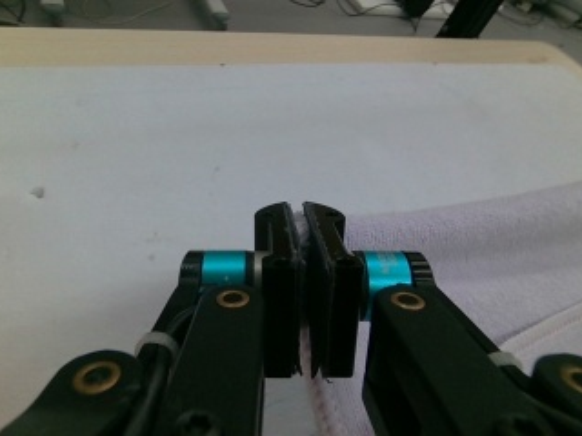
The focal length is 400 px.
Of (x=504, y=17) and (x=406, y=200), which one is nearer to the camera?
(x=406, y=200)

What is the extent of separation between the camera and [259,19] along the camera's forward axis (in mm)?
1611

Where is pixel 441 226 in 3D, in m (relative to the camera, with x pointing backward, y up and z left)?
(-0.186, -0.004, -0.068)

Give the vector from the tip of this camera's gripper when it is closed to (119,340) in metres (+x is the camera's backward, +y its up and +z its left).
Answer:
(-0.025, -0.038, 0.063)

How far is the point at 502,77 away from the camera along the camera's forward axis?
15.57 inches

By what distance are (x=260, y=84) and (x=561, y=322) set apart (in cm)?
21.7

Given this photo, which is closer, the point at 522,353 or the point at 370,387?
the point at 370,387

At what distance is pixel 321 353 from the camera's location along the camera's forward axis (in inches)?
3.40

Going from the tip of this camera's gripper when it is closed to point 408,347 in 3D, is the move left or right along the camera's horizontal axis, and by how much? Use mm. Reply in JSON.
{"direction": "right", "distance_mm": 17}

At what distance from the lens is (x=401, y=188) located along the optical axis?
241 millimetres

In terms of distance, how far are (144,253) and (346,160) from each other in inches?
5.24

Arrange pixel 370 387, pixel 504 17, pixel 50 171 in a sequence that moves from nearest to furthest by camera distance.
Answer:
pixel 370 387, pixel 50 171, pixel 504 17

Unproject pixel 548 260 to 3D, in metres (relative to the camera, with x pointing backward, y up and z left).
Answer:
(-0.223, -0.023, -0.137)

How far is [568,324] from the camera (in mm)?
210

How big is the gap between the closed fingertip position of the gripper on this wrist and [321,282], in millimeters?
31

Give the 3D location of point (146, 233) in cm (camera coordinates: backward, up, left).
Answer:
(-16.7, -0.7, 6.3)

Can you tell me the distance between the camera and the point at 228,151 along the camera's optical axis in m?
0.214

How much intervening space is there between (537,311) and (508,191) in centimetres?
9.6

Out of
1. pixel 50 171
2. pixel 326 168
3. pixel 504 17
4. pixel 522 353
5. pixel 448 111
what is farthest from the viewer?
pixel 504 17

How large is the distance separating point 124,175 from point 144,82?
0.076m

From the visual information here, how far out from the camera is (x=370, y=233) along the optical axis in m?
0.171

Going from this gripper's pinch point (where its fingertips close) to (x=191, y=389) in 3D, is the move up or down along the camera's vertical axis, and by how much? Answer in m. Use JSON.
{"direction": "down", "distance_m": 0.016}

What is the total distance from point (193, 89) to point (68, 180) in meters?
0.101

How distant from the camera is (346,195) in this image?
222 mm

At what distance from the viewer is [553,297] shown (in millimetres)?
216

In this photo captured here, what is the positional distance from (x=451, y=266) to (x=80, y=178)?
179mm

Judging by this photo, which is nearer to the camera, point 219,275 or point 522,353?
point 219,275
